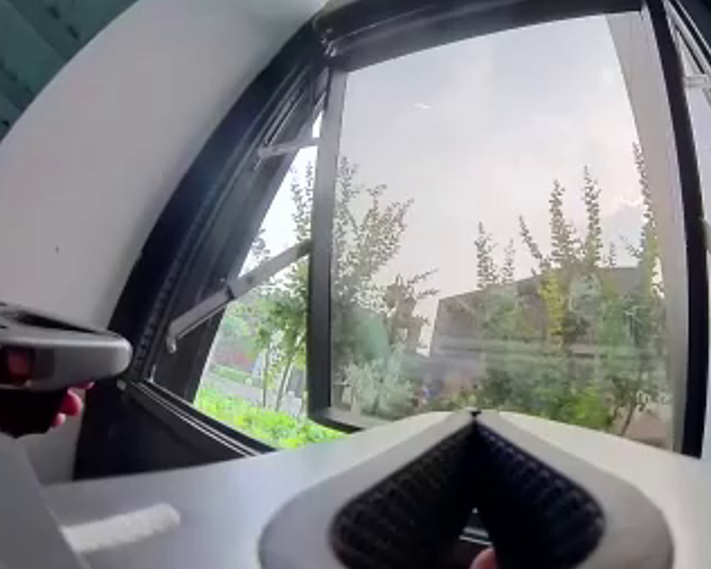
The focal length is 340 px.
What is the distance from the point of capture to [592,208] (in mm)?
423

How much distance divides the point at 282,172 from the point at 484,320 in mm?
474

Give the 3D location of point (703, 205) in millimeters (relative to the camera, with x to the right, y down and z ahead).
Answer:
(434, -94, 281)

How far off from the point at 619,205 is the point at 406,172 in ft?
1.27

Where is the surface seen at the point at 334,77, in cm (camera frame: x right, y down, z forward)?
(-7.1, -45.9, 71.4)

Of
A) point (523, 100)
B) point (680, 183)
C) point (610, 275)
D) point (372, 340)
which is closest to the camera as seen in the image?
point (680, 183)

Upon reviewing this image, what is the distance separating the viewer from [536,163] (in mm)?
476

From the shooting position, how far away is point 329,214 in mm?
725

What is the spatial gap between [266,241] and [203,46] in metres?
0.36

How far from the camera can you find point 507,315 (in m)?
0.51

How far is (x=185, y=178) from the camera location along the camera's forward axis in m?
0.53

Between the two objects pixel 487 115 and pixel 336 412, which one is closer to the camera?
pixel 487 115

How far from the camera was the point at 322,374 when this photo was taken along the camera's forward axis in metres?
0.73

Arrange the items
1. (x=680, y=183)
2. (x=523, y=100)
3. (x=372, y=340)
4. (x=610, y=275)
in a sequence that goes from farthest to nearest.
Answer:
(x=372, y=340) → (x=523, y=100) → (x=610, y=275) → (x=680, y=183)

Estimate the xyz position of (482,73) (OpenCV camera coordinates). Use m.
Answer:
(0.214, -0.394, 0.531)

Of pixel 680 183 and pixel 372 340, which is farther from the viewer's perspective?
pixel 372 340

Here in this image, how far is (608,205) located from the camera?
16.05 inches

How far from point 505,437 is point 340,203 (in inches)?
26.26

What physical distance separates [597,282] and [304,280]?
0.55 m

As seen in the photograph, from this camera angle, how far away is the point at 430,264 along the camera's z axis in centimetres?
59.4

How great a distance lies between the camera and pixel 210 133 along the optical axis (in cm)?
55.7

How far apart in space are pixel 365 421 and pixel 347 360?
0.12 meters

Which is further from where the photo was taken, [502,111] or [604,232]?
[502,111]
